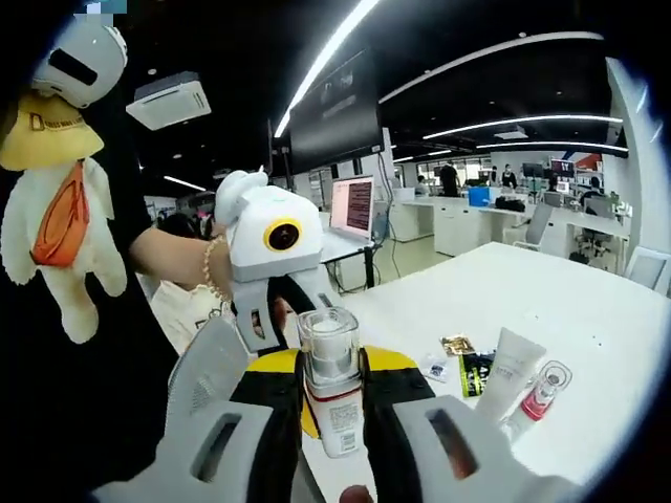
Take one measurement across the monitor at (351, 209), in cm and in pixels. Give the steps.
Physical size ≈ 22.1 cm
Edges: (350, 234), (353, 178)
Apparent size = √((353 - 350)² + (234 - 178)²) = 56 px
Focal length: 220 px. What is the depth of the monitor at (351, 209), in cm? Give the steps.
Depth = focal length × physical size / apparent size = 220 × 22.1 / 56 = 86.8 cm
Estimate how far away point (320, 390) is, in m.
0.098
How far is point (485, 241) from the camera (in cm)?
235.3
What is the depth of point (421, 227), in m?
3.906
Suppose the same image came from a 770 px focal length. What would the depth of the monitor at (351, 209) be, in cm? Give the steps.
Depth = focal length × physical size / apparent size = 770 × 22.1 / 56 = 303.9 cm
